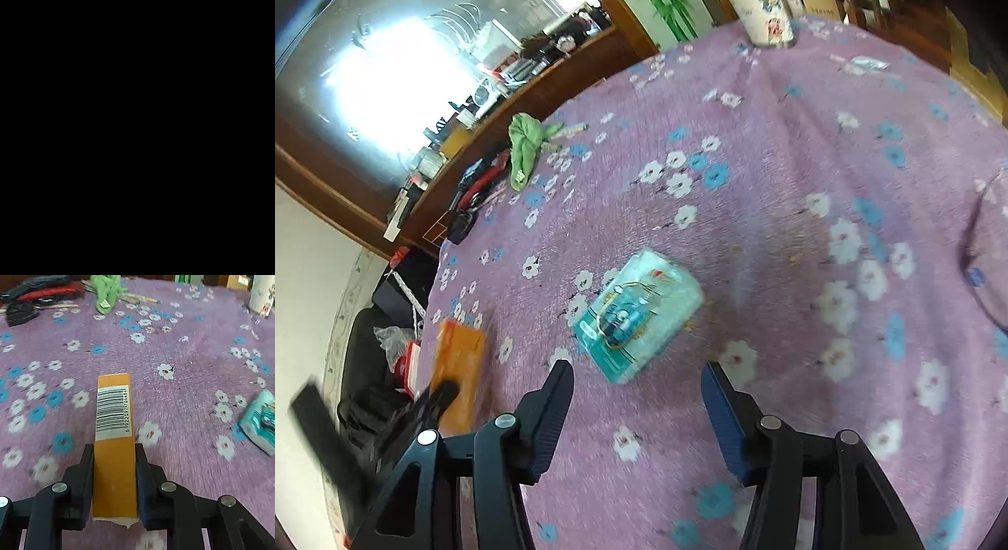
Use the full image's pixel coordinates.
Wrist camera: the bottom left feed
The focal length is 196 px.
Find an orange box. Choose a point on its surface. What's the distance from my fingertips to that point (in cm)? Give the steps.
Where the fingertips would meet: pixel (113, 449), depth ≈ 13.1 cm
Orange box: pixel (114, 442), depth ≈ 11.0 cm
Ahead = object depth - fingertip depth = 11.0 - 13.1 = -2.1 cm
Right of the fingertips ≈ 0.0 cm
Down from the fingertips ≈ -1.0 cm
Total distance = sqrt(ahead^2 + right^2 + down^2) = sqrt((-2.1)^2 + 0.0^2 + (-1.0)^2) = 2.3 cm
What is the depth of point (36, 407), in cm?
20.1
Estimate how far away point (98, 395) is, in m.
0.137
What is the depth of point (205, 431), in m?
0.179
